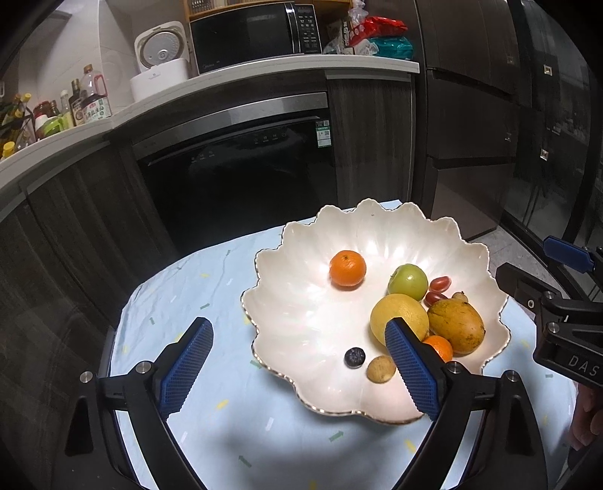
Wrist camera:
Prompt: Which one is closer to the lens, the surface at (195,258) or the surface at (193,112), in this image?
A: the surface at (195,258)
B: the surface at (193,112)
Response: A

Prompt: Measure how far the surface at (195,258) and the surface at (311,152) are from each other.
A: 75.7 cm
B: 47.7 cm
C: 120.1 cm
D: 30.0 cm
Response: B

Prompt: how far away is the surface at (297,92) from the surface at (168,333)
A: 64.7 cm
B: 103.3 cm
Response: A

Prompt: If I'm looking through this camera, how far away is the surface at (275,286)?
A: 13.2 cm
B: 26.2 cm
Response: B

Prompt: Camera-to-surface at (168,333) range?
A: 26.8 cm
B: 53.7 cm
Response: A

